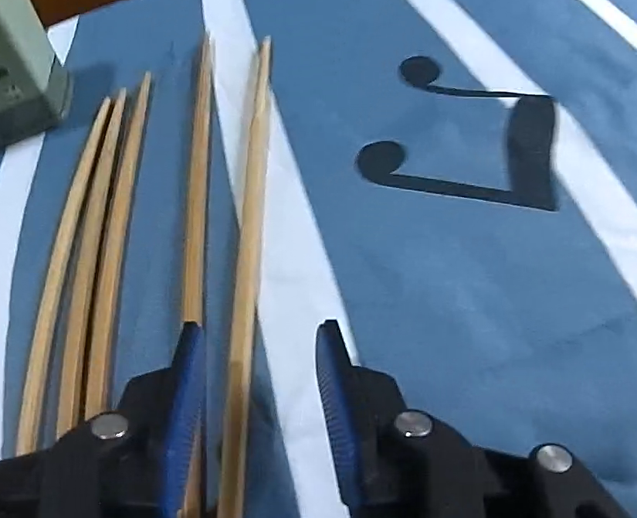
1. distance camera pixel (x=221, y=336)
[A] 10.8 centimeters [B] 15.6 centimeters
B
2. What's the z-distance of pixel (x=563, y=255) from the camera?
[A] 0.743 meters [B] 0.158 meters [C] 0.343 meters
B
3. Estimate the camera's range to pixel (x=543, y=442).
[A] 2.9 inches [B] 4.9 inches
B
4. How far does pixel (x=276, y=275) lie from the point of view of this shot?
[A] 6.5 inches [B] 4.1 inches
A
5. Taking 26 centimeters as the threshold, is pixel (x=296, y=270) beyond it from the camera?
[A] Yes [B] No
B
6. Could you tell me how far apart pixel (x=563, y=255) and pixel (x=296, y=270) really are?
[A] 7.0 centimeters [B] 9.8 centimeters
B
